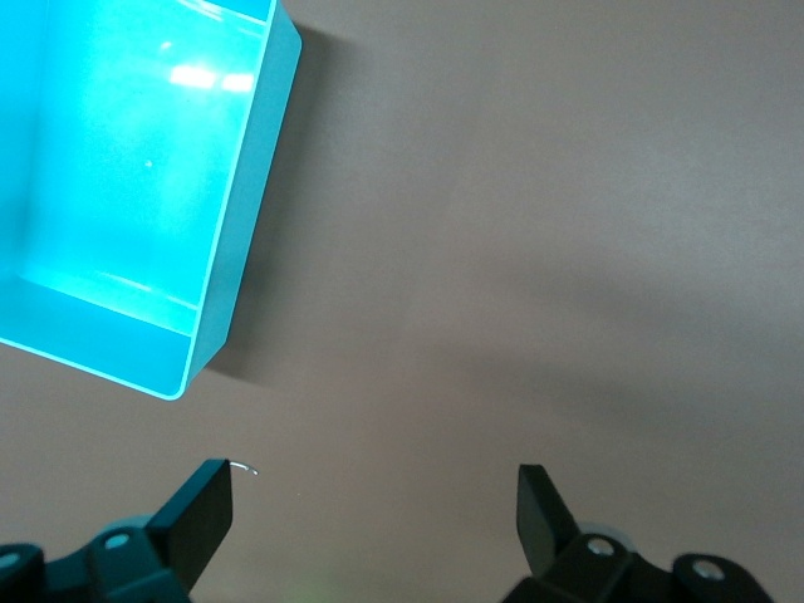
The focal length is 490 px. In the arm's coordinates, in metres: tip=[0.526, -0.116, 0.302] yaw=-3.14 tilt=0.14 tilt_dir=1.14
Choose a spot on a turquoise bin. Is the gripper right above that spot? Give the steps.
Turquoise bin: at (143, 106)
Where the gripper would land: (414, 302)
Error right in the picture ≈ -0.243 m
Error up in the picture ≈ 0.184 m
Picture right, in the arm's axes = (cos(yaw), sin(yaw)) = (cos(-3.14), sin(-3.14)) = (-1.000, -0.002)
Picture up, in the arm's axes = (-sin(yaw), cos(yaw)) = (0.002, -1.000)
Move = error right · picture right + error up · picture up = -0.243 · (-1.000, -0.002) + 0.184 · (0.002, -1.000) = (0.243, -0.184) m
Goal = tip + move = (0.526, -0.116) + (0.243, -0.184) = (0.769, -0.300) m
Length of the move = √(0.243² + (-0.184)²) = 0.305 m
Lined up (within 0.02 m)? 0.305 ≥ 0.02, so no
